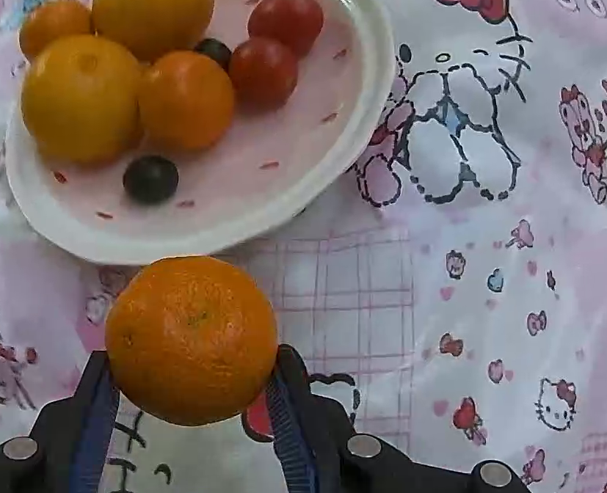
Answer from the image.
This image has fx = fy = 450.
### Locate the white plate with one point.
[341, 128]

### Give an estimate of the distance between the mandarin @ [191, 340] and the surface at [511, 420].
4.3 in

